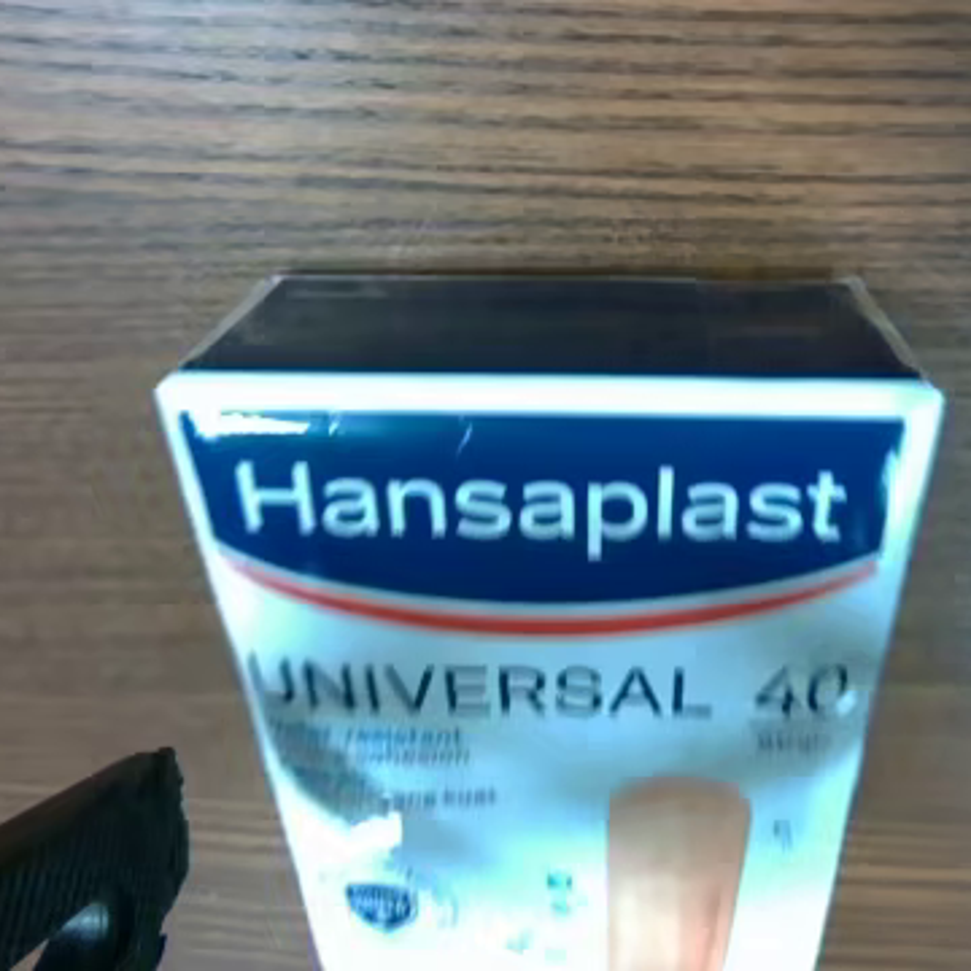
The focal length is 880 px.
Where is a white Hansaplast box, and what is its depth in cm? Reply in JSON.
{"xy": [551, 486], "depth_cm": 9.1}
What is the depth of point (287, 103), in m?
0.108
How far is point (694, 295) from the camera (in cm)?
11.2
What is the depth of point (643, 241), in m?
0.116
